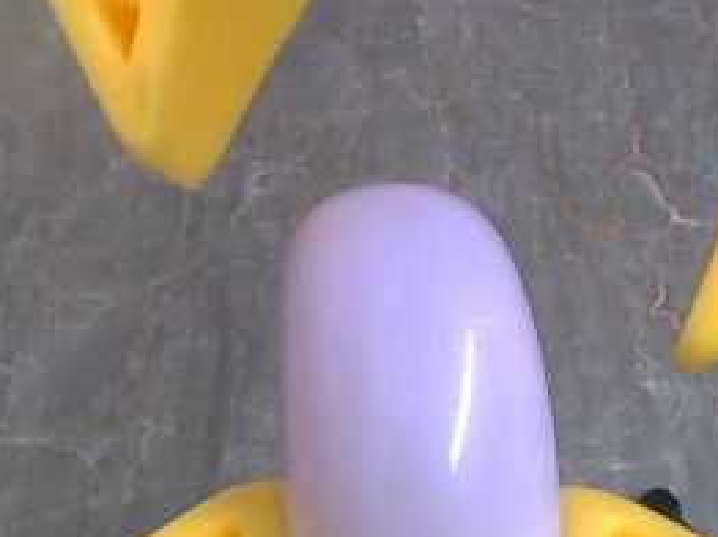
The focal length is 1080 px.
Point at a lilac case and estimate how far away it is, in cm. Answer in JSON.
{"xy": [417, 456], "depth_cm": 7.2}
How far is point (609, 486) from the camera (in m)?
0.381
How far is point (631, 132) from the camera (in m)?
0.494
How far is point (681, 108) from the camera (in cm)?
49.9
